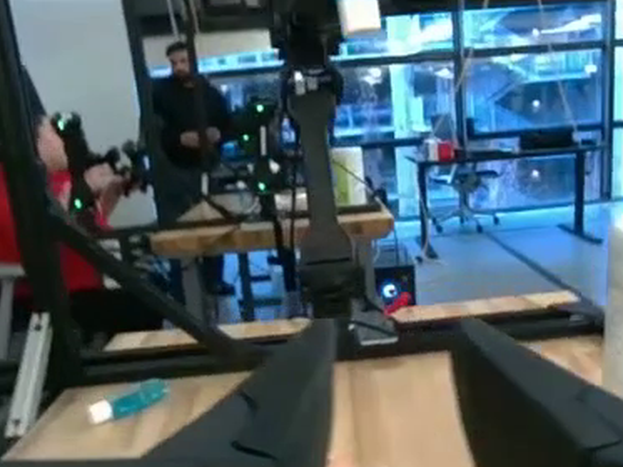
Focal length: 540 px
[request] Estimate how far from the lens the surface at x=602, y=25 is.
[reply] The camera is 4.488 meters from the surface at x=602, y=25.
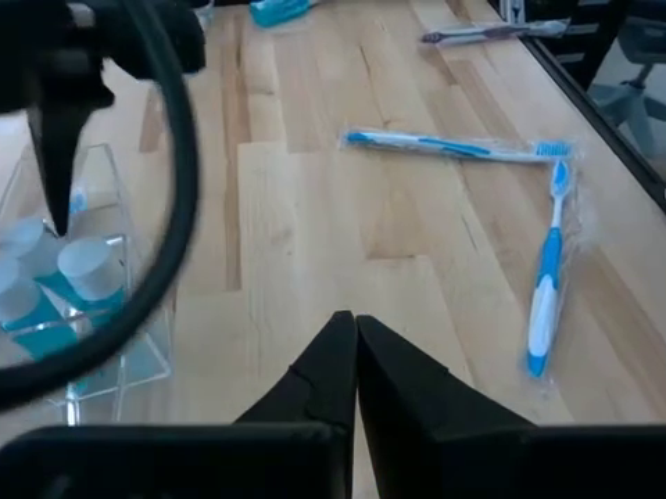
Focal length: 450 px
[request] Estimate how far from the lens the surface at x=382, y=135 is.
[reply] The camera is 0.387 meters from the surface at x=382, y=135.
